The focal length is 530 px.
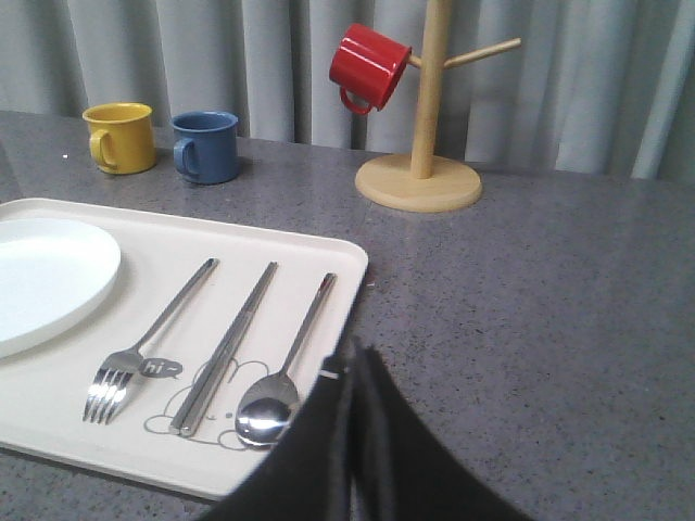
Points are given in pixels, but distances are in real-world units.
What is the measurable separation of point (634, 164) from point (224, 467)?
24.58 inches

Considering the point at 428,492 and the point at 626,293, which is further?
the point at 626,293

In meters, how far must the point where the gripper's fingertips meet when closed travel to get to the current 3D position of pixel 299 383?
0.248

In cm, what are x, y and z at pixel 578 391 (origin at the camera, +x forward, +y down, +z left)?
(35.7, 9.5, -15.5)

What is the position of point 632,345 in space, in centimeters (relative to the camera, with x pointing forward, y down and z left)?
(39.7, 7.2, -21.2)

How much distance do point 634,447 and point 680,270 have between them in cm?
23.5

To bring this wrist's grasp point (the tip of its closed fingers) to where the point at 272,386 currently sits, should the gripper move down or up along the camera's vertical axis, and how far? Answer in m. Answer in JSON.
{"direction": "down", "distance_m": 0.055}

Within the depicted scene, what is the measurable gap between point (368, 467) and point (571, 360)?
1.133ft

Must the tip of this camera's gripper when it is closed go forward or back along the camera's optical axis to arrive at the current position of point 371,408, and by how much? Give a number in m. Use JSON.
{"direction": "back", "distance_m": 0.029}

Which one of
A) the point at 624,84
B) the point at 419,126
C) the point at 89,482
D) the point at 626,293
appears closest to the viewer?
the point at 89,482

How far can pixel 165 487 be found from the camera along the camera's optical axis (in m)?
0.289

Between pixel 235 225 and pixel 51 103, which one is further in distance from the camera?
pixel 51 103

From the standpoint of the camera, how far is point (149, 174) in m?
0.648

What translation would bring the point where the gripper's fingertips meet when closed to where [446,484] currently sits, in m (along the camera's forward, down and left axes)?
(-0.050, -0.003, -0.010)

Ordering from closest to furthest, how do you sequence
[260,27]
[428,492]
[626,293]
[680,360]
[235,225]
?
[428,492] < [680,360] < [626,293] < [235,225] < [260,27]

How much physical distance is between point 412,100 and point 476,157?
0.381 feet

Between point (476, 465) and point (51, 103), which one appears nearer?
point (476, 465)

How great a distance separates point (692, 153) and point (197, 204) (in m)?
0.605

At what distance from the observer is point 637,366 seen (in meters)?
0.379

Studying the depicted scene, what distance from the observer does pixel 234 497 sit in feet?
0.216

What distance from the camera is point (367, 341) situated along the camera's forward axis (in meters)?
0.394

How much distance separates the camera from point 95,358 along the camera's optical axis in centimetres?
37.1

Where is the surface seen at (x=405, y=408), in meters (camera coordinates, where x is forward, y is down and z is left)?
(0.088, 0.026, -0.010)

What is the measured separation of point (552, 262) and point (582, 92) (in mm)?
265

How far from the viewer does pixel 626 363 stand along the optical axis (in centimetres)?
38.2

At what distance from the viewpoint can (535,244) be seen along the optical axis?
52.3 cm

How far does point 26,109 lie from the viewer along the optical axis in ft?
2.782
